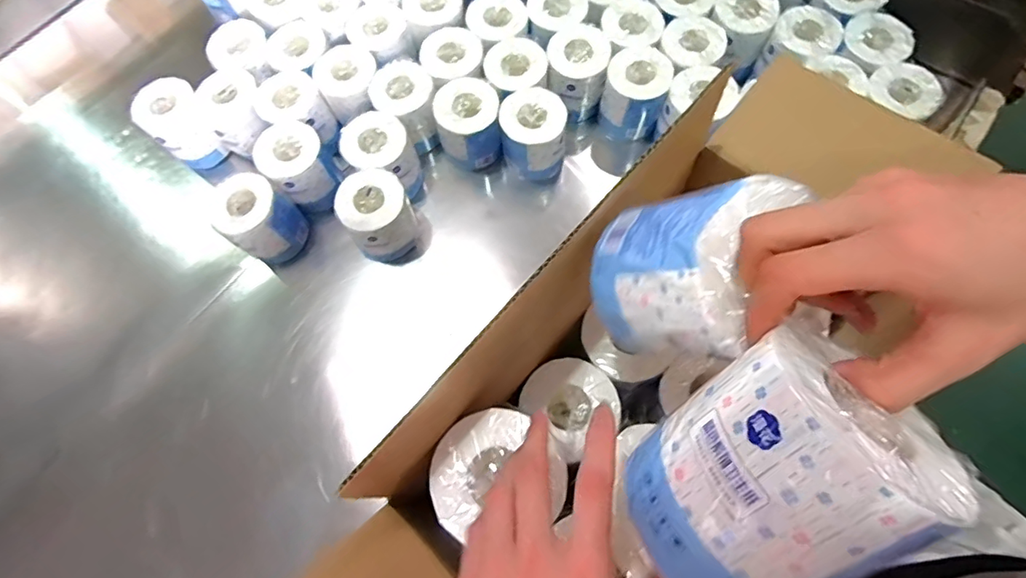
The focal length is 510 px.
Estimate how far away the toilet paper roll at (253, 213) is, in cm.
77.2
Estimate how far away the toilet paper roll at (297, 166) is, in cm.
80.2
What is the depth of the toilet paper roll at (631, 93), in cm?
81.6
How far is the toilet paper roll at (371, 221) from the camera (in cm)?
76.4
